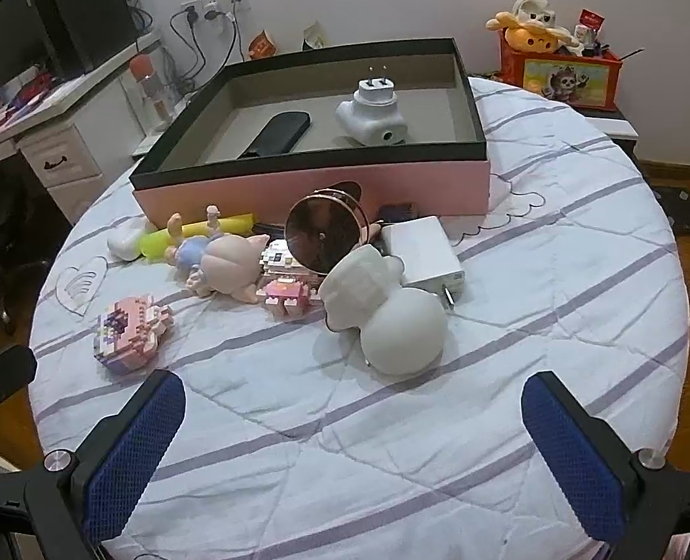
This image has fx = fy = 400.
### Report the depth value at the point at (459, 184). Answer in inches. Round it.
I'd say 10 in.

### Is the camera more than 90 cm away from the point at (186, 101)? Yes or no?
yes

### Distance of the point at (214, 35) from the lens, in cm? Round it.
Looks like 113 cm.

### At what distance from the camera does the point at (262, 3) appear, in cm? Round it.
Maybe 105 cm.

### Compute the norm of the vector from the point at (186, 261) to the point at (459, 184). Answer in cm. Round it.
~20 cm

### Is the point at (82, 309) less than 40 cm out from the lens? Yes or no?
yes

